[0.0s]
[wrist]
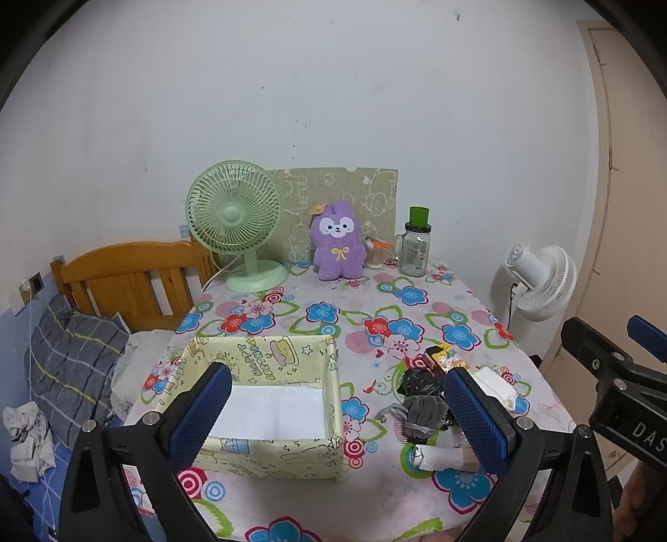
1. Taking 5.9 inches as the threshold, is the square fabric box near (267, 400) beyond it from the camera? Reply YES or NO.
YES.
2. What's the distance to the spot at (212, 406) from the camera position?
3.4 inches.
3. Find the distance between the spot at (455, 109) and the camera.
22.8 inches.
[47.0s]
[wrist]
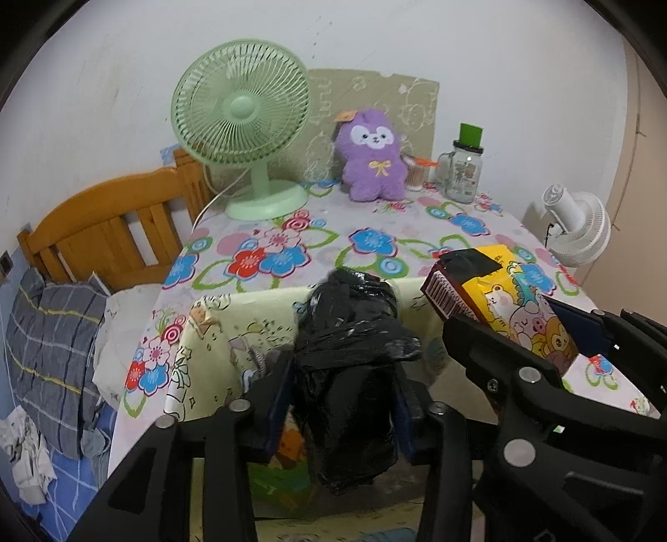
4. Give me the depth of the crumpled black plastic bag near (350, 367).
3.7 inches.
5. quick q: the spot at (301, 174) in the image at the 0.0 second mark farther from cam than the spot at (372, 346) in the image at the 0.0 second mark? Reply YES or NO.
YES.
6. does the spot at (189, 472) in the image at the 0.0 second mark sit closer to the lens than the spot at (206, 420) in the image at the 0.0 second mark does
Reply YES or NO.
NO.
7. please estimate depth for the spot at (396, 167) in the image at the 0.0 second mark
26.5 inches.
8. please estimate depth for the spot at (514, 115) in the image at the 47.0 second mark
18.6 inches.
